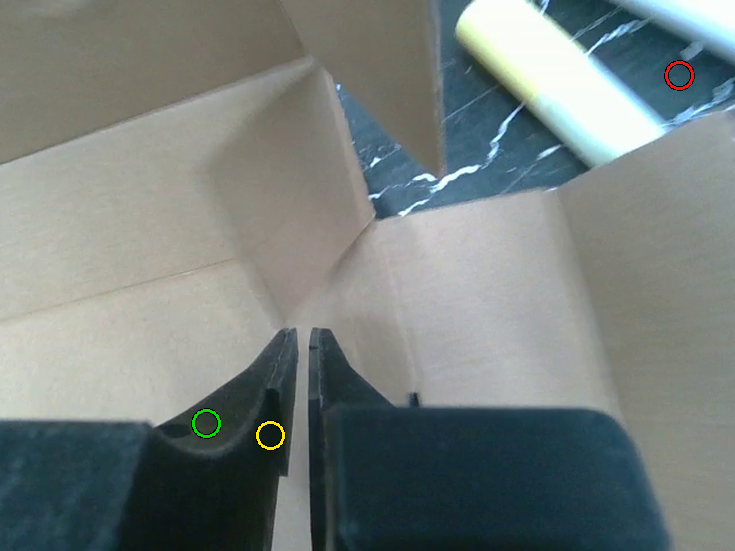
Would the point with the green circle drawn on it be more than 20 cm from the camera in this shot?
nope

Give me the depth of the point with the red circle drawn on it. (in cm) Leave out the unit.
18.7

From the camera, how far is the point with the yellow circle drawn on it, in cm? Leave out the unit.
9.8

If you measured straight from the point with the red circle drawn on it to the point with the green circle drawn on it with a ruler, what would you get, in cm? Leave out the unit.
20.0

